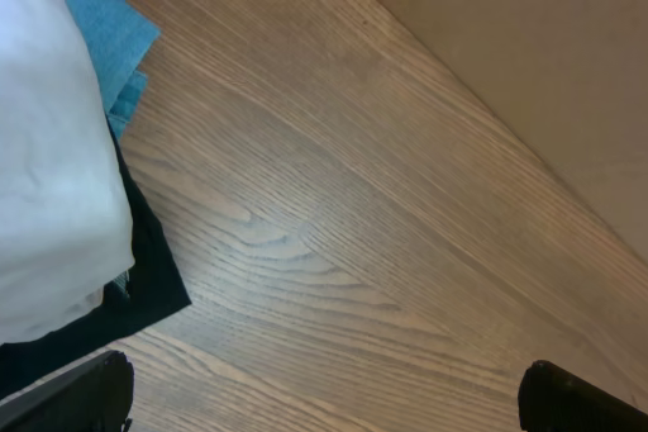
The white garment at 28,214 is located 7.0 in from the end effector's fingertips.
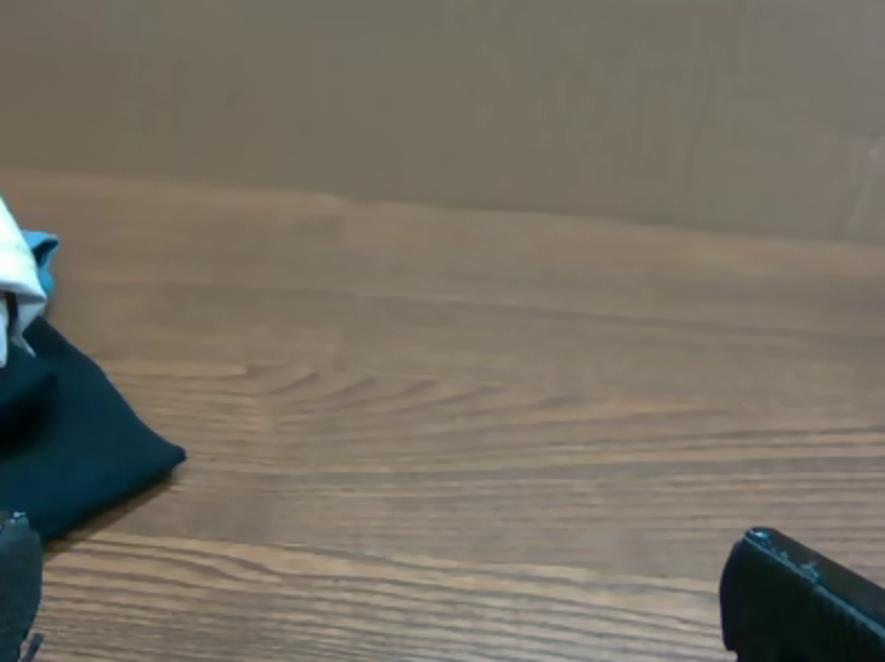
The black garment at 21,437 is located 9.7 in from the end effector's fingertips.
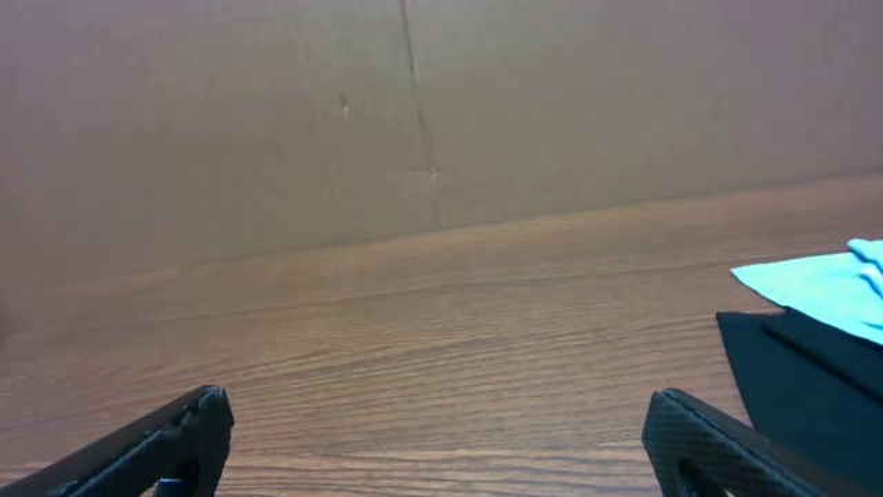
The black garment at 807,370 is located 12.9 in from the end effector's fingertips.
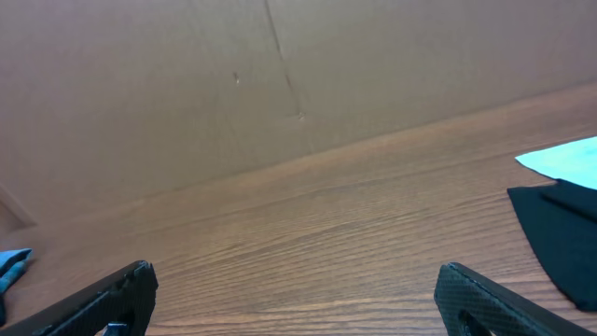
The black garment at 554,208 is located 13.4 in from the end effector's fingertips.
